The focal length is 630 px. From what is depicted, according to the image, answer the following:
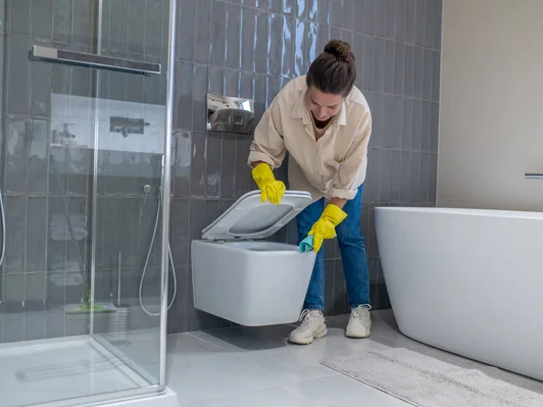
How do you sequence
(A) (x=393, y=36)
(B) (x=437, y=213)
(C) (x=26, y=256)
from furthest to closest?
(A) (x=393, y=36)
(B) (x=437, y=213)
(C) (x=26, y=256)

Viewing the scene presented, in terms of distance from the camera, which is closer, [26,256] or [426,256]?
[26,256]

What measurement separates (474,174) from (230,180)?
61.6 inches

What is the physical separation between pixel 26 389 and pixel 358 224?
5.97ft

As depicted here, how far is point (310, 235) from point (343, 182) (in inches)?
11.9

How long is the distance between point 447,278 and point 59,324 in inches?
63.3

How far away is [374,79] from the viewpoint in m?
3.73

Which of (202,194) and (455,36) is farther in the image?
(455,36)

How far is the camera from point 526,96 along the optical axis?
3.48 m

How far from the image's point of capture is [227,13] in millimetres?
3123

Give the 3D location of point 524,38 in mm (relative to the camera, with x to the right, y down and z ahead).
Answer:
(1401, -917, 3494)

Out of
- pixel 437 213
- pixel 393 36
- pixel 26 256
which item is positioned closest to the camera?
pixel 26 256

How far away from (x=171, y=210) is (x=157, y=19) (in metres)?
1.08

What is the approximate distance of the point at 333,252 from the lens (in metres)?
3.58

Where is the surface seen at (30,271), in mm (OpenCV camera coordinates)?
(-808, 229, 2106)

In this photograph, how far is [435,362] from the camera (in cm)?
266

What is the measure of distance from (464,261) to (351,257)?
720 mm

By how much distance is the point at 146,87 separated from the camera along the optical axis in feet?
7.08

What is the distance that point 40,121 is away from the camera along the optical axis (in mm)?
2089

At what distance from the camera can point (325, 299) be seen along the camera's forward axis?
3.55m

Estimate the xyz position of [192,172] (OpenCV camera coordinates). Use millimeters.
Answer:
(-383, -148, 3050)

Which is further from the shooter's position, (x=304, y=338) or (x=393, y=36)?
(x=393, y=36)

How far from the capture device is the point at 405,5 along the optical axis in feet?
12.7
